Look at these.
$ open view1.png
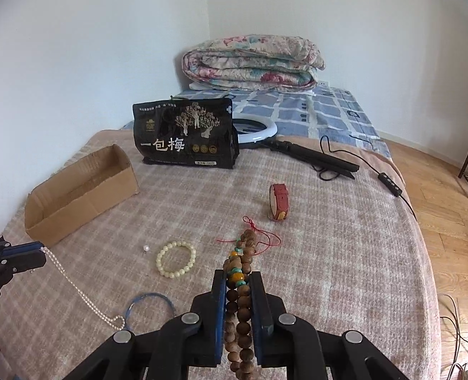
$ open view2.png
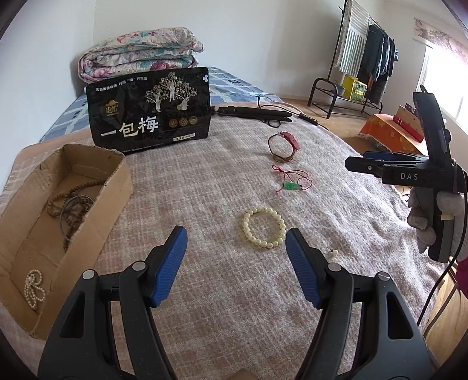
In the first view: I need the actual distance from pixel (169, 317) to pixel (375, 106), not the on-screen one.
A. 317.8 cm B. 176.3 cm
B
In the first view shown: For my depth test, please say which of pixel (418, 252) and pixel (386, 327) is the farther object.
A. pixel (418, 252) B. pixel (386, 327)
A
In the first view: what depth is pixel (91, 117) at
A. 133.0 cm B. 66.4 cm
B
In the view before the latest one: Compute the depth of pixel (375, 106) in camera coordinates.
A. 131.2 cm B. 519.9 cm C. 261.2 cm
A
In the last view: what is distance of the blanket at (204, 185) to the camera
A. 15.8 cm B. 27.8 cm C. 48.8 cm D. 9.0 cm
B
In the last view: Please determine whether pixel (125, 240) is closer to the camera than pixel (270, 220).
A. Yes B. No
A
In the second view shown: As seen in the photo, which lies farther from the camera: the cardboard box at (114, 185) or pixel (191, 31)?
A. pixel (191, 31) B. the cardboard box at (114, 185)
A
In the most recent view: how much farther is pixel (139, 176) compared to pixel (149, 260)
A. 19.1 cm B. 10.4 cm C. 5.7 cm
A
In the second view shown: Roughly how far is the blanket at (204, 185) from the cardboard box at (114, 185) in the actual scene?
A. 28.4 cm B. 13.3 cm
B
